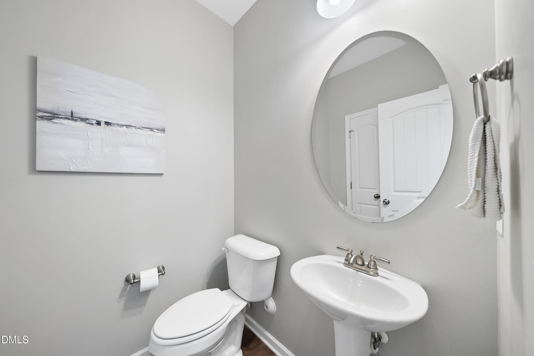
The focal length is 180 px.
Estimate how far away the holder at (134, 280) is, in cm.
120.6
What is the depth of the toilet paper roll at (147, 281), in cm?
119.0
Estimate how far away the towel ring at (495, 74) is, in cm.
48.1
